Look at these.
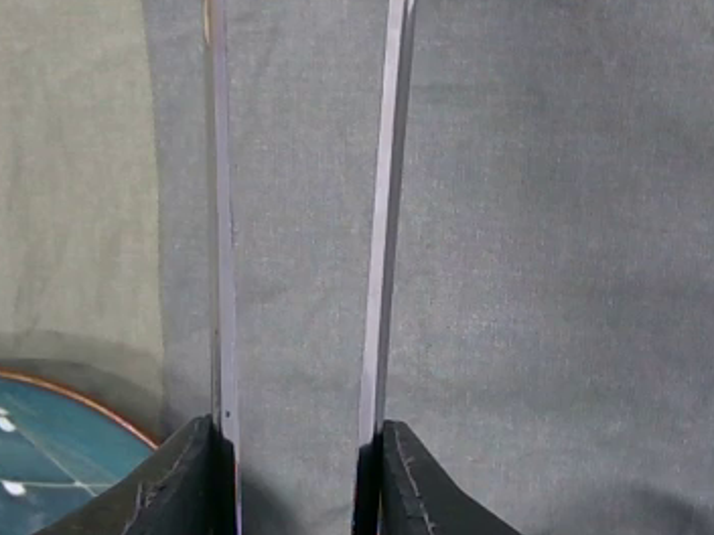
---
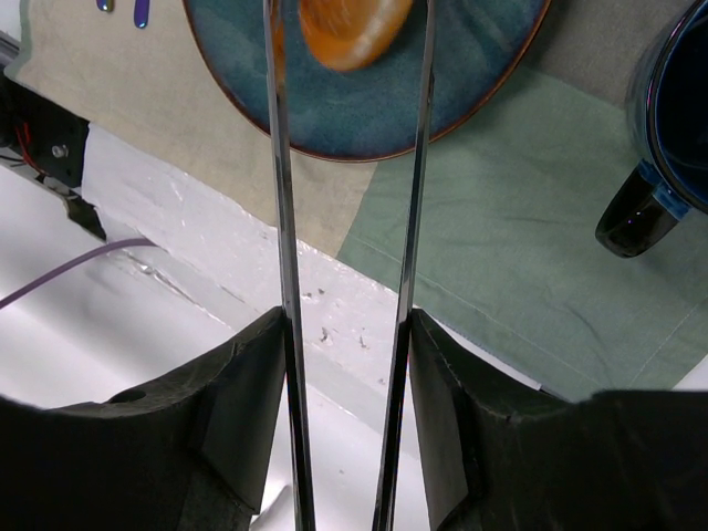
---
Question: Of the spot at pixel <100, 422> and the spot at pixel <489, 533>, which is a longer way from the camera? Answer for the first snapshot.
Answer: The spot at pixel <100, 422>

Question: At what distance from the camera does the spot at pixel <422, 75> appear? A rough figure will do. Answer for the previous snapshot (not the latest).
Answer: 25 centimetres

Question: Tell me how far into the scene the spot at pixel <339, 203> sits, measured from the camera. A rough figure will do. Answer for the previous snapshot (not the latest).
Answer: 26 centimetres

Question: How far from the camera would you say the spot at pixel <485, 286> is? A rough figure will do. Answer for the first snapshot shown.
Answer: 25 centimetres

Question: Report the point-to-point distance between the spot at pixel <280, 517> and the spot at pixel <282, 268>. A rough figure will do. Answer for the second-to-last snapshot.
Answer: 9 centimetres

